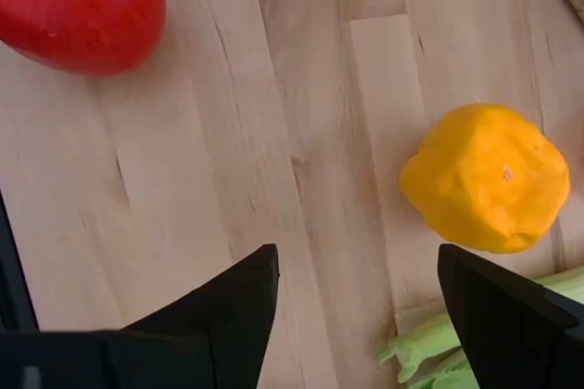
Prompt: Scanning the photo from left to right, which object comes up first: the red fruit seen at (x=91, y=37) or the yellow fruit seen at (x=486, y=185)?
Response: the red fruit

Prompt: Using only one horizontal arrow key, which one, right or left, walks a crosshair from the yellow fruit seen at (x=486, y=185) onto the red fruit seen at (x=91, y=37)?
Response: left

